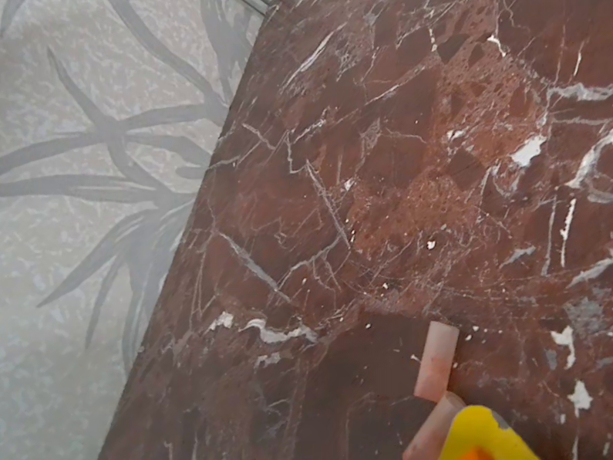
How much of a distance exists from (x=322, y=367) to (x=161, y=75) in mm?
576

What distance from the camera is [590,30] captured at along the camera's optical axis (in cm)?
25.7

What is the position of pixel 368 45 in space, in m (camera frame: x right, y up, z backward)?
(0.060, 0.162, -0.479)

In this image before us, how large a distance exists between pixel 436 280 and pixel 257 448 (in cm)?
18.4

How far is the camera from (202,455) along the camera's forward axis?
17.98 inches

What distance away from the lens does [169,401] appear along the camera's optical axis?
556mm

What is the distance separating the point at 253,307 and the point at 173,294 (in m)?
0.217

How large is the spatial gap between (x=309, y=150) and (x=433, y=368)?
286mm

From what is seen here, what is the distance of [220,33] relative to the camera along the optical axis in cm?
84.9

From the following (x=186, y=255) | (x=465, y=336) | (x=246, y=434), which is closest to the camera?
(x=465, y=336)

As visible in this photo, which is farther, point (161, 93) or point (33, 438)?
point (161, 93)

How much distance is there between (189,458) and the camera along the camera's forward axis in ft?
1.559

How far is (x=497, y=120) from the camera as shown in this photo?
29.6cm

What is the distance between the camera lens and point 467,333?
26.3 centimetres

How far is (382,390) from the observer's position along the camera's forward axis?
0.302 metres

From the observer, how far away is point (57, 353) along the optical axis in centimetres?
71.9

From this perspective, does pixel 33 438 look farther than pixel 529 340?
Yes

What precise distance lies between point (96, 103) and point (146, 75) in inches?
3.06

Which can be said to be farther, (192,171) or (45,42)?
(192,171)

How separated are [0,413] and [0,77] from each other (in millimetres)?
370

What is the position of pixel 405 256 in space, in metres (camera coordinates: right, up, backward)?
(0.064, -0.016, -0.325)

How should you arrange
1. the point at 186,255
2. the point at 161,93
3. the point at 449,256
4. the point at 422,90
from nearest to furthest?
the point at 449,256, the point at 422,90, the point at 186,255, the point at 161,93

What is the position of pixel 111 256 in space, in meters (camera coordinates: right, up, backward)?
(-0.247, -0.030, -0.754)
